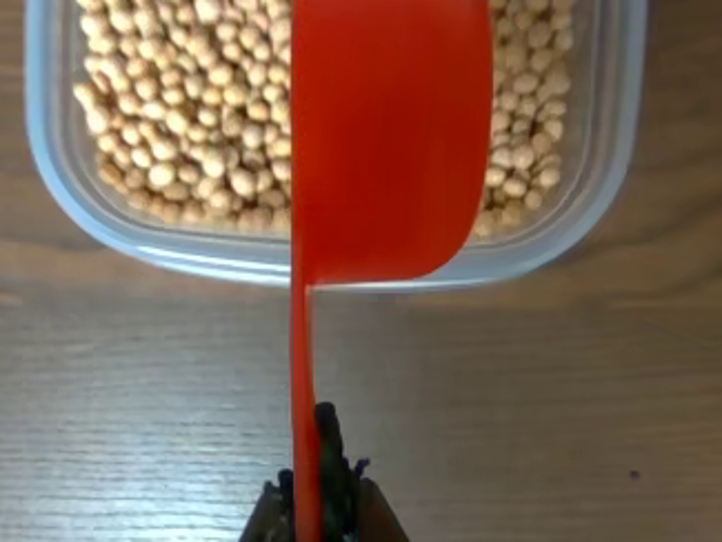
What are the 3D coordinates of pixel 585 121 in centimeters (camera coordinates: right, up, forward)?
(6.0, 4.1, 20.2)

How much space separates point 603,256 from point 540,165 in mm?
72

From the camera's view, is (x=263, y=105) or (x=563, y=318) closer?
(x=263, y=105)

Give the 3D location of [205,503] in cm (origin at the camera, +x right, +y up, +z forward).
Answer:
(-6.0, -8.9, 27.1)

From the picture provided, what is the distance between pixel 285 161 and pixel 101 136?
0.053m

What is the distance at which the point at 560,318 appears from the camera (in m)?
0.268

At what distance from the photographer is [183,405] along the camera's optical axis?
26.7 centimetres

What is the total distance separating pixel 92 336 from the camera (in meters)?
0.264

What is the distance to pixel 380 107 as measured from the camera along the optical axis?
0.097 m

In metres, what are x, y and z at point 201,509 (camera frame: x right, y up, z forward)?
(-0.062, -0.092, 0.271)

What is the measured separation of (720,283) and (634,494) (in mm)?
83

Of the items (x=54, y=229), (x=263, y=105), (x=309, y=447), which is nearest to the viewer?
(x=309, y=447)

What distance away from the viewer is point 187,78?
0.661 feet

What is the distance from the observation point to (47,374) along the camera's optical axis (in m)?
0.265

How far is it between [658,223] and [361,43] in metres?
0.200

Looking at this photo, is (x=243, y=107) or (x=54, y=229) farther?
(x=54, y=229)

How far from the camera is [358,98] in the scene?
0.315 feet

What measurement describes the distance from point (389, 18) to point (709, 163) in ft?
0.672

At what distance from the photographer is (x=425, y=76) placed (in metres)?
0.098

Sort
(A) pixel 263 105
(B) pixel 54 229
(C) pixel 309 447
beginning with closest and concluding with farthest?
1. (C) pixel 309 447
2. (A) pixel 263 105
3. (B) pixel 54 229

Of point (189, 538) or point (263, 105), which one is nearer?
point (263, 105)

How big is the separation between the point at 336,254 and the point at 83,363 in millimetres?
196

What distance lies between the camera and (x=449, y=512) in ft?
0.899
